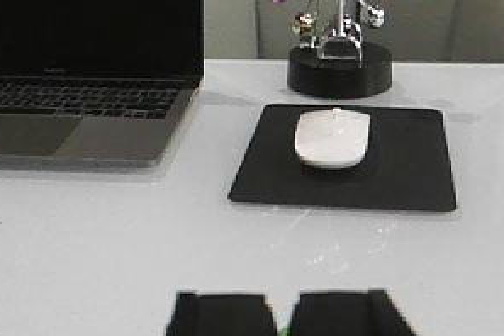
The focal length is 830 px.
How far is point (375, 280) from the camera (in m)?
0.507
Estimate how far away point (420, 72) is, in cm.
87.5
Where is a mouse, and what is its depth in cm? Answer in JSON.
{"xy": [333, 138], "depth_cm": 65.4}
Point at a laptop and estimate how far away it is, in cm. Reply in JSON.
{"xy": [21, 22], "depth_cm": 84.1}
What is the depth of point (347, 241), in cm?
55.1
